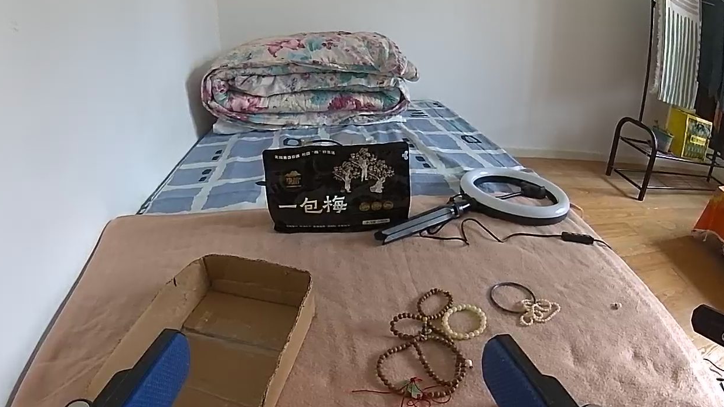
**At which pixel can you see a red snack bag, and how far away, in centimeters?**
Not in the image

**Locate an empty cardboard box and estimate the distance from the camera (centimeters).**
(219, 350), 39.9 centimetres

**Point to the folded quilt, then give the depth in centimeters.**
(307, 77), 114.6 centimetres

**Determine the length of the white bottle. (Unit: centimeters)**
Not visible

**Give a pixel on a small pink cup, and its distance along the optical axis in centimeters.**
Not in the image

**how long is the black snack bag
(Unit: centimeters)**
Around 23.9 centimetres

